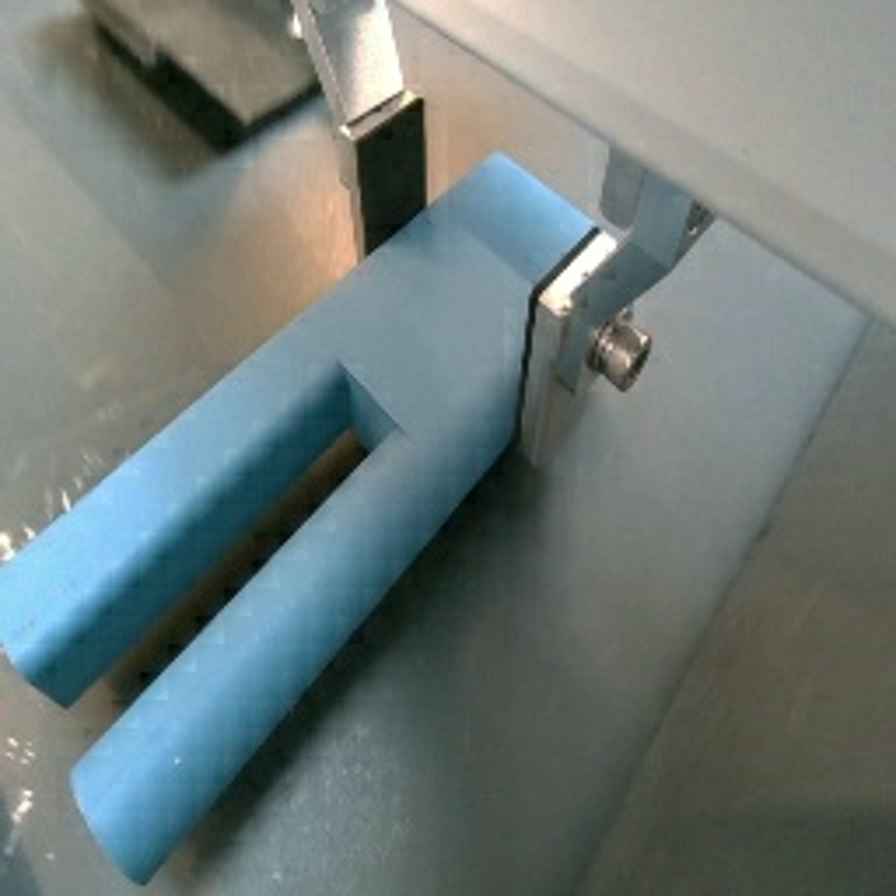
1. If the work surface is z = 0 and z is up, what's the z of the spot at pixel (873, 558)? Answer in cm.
2.7 centimeters
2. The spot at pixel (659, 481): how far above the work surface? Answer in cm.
0.0 centimeters
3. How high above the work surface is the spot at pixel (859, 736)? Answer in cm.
3.3 centimeters
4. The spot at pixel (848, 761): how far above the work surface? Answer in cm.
3.3 centimeters
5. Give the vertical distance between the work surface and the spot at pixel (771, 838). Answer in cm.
2.8 centimeters
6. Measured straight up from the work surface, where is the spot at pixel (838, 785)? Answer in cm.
3.2 centimeters
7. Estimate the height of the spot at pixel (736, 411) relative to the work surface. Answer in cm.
0.0 centimeters
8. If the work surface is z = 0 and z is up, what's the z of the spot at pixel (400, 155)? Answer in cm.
4.1 centimeters
